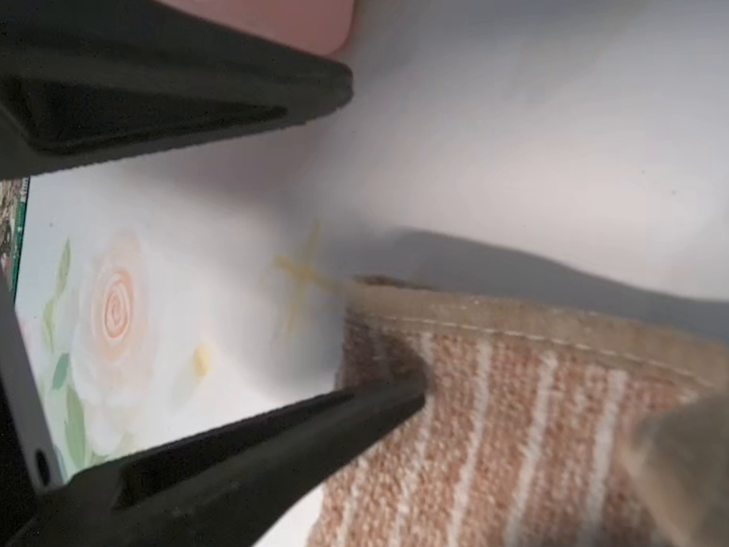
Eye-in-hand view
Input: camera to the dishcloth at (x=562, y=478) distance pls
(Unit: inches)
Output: Somewhere near 3.7 in.
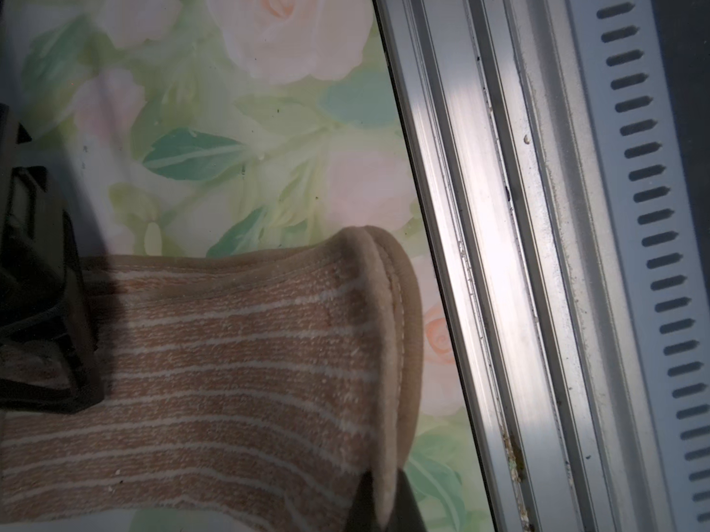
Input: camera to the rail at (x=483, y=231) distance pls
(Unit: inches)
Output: Somewhere near 6.7 in.
